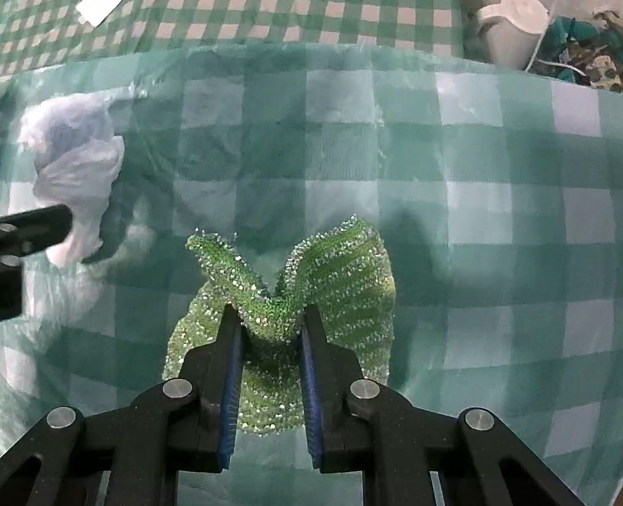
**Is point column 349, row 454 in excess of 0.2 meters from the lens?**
Nope.

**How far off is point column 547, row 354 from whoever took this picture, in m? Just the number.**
0.164

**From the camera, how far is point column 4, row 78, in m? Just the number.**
0.207

